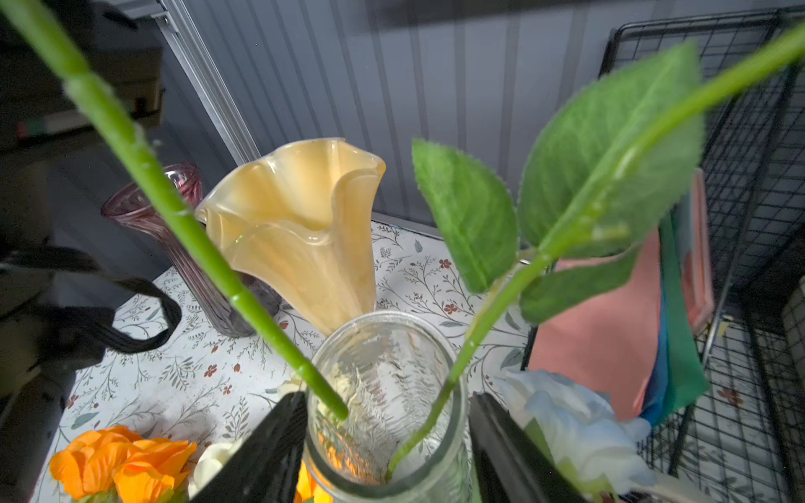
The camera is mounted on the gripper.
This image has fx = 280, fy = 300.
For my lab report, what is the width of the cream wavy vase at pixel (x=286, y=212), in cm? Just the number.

13.9

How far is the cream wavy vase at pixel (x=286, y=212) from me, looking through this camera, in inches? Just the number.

10.7

